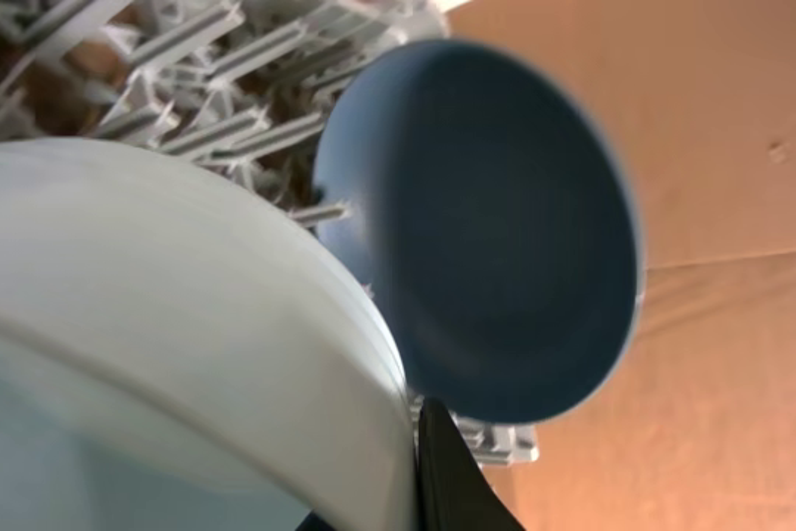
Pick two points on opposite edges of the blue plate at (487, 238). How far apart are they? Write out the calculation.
Actual size: about 18.9 cm
Opposite edges: (380, 60), (588, 394)
Size in pixels = sqrt((588 - 380)^2 + (394 - 60)^2) = 393 px
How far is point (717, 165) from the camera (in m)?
0.543
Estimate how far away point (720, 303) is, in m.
0.558
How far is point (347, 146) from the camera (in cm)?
28.7
